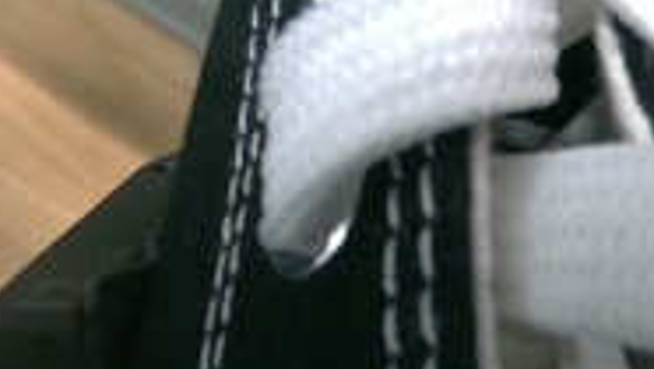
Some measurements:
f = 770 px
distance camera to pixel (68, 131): 16.2in
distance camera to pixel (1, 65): 17.0in
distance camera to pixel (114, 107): 16.0in
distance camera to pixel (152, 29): 16.2in
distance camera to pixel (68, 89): 16.4in
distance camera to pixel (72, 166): 16.0in
